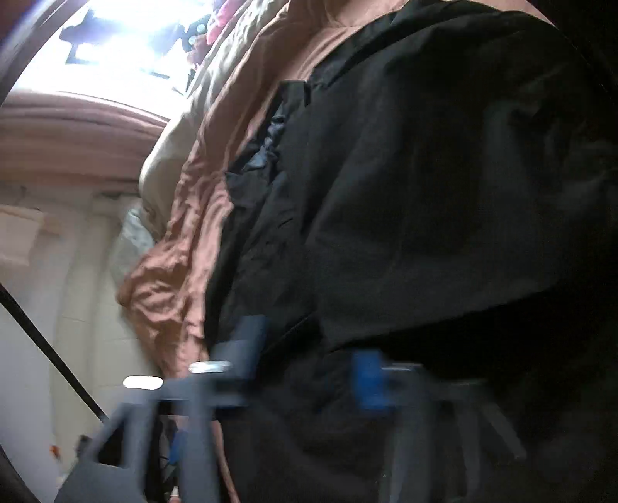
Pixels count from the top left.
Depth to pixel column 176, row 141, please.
~673 mm

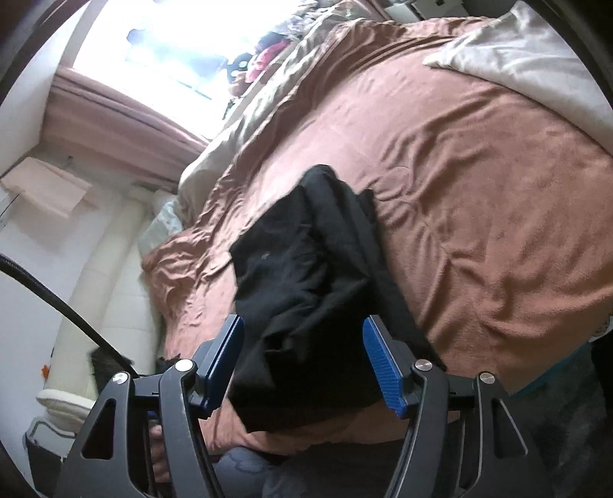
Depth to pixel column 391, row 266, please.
~257 mm

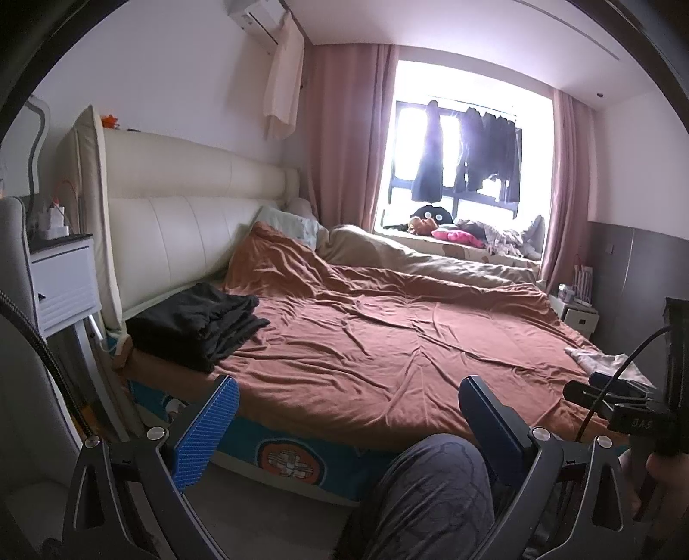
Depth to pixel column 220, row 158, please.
~1087 mm

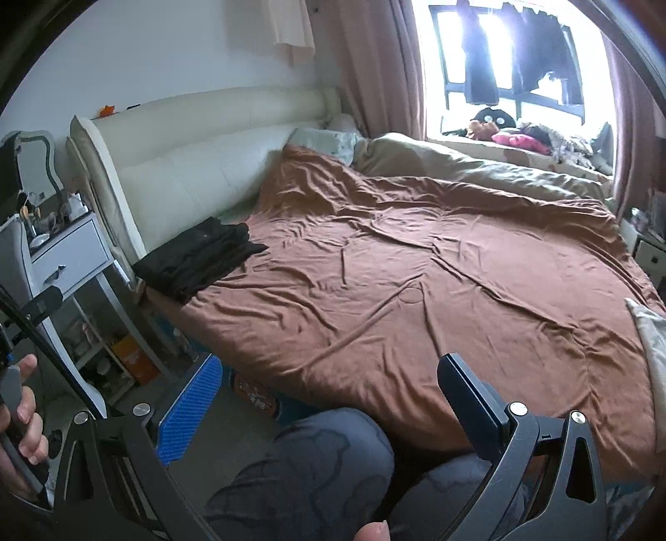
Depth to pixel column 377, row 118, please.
~1514 mm

